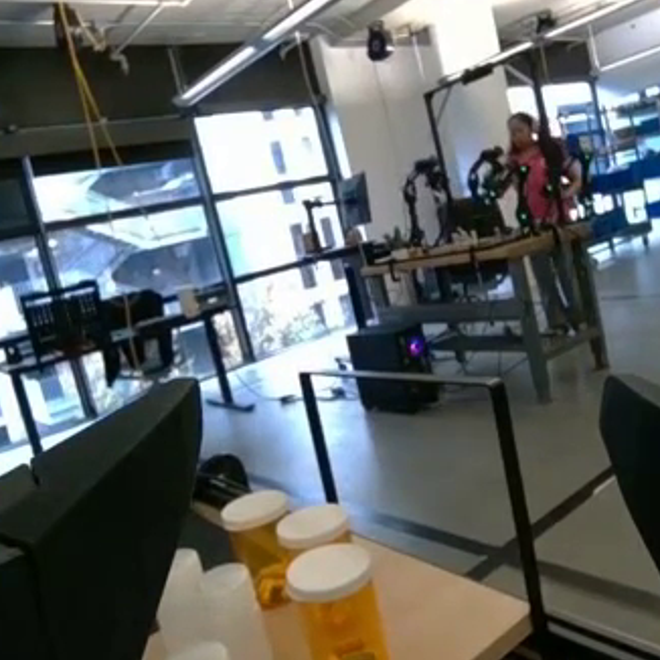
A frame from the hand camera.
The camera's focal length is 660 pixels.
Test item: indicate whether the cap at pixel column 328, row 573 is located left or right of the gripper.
left
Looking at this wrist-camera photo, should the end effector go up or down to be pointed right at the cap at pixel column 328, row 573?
down
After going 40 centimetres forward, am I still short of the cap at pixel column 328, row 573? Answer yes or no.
no
